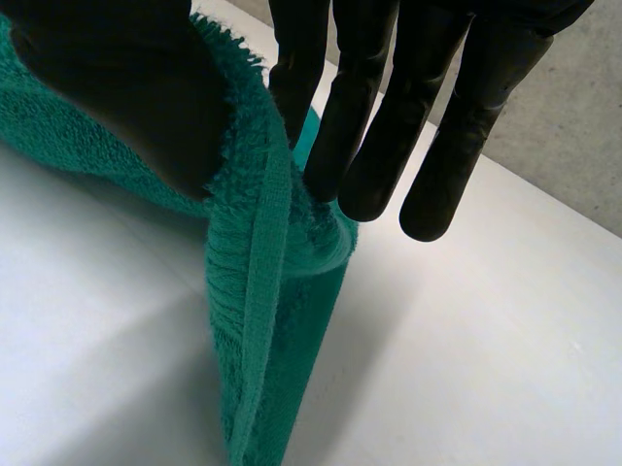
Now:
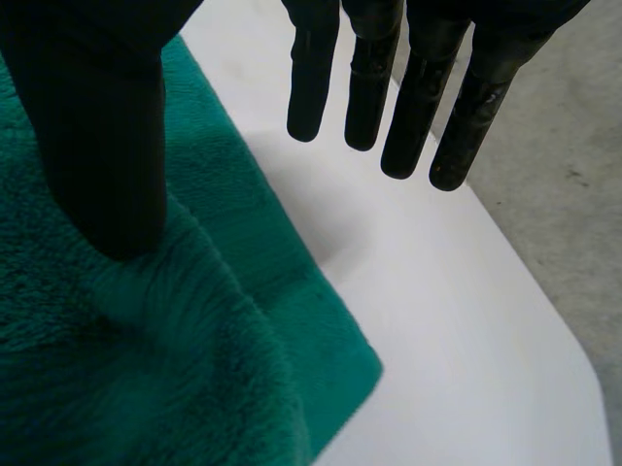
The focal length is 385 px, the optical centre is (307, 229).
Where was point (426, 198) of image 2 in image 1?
[535, 229]
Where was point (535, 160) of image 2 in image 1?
[616, 159]
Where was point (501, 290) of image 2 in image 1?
out of view
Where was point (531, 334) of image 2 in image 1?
out of view
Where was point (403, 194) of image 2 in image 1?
[517, 233]
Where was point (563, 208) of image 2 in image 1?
out of view
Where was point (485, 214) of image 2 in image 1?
[588, 221]
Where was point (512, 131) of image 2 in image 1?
[582, 142]
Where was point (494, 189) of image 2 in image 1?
[586, 197]
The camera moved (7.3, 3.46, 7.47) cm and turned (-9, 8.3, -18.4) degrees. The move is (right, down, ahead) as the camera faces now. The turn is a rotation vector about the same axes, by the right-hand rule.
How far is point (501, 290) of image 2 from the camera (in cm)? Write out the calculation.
In image 1: out of view, so can't triangulate
Depth by eye: about 41.3 cm
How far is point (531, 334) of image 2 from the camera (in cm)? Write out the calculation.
In image 1: out of view, so can't triangulate
Depth by eye: about 40.9 cm
